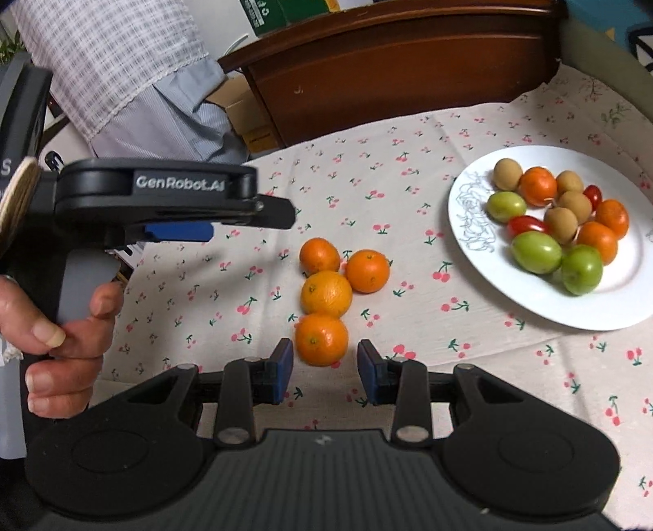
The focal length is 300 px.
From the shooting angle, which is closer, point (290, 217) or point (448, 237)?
point (290, 217)

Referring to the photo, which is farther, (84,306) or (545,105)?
(545,105)

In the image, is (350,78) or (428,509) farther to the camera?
(350,78)

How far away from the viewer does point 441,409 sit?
0.444 ft

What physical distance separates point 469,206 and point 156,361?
0.293 m

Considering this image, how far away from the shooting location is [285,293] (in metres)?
0.235

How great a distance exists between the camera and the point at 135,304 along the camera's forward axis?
0.301 m

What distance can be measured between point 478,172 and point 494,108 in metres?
0.160

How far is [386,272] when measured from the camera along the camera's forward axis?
20.1 cm

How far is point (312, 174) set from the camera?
33.2cm

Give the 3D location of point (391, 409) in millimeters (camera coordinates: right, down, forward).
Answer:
(38, 74, 154)

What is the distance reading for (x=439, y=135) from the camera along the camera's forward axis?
0.304 metres

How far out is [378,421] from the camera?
15.1 centimetres

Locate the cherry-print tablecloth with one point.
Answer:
[489,367]

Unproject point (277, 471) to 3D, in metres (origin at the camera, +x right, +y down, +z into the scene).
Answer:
(-0.008, 0.035, 0.047)

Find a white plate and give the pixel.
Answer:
(612, 302)

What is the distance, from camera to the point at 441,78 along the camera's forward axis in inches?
12.65

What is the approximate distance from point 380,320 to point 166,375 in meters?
0.140

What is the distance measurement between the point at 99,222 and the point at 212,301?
15.9cm
